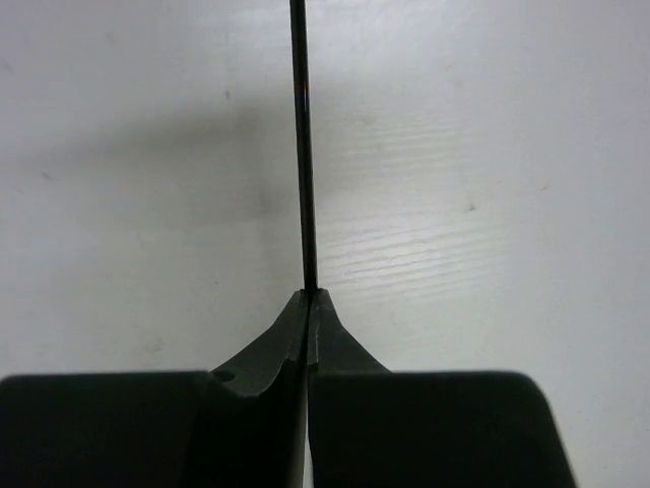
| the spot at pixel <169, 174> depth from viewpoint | 170 millimeters |
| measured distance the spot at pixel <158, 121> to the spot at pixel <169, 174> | 22 millimeters |
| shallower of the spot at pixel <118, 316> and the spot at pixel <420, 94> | the spot at pixel <420, 94> |
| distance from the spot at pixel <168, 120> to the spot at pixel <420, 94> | 104 millimeters |
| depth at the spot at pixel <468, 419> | 31 millimeters |
